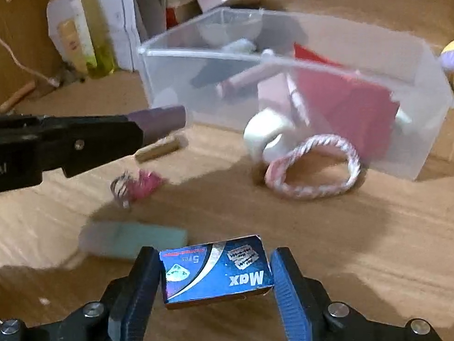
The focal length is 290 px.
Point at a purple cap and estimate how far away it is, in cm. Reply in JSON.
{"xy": [163, 120], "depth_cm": 17.0}
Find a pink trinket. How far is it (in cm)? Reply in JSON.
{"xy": [137, 187], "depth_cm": 21.5}
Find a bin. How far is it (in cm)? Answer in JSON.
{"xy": [288, 95], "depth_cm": 19.7}
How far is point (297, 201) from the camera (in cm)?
18.9
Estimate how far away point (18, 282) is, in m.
0.16
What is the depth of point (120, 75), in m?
0.40
